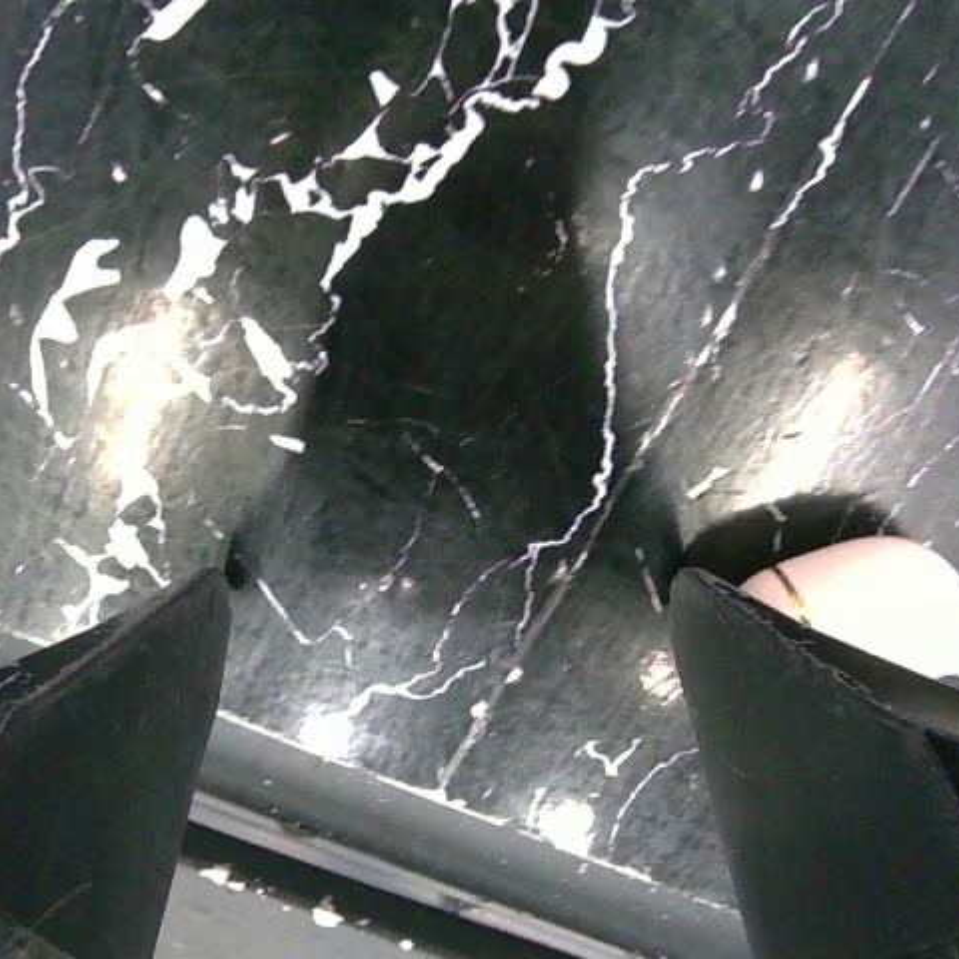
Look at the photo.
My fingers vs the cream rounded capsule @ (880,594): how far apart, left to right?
Estimate: 76 millimetres to the right.
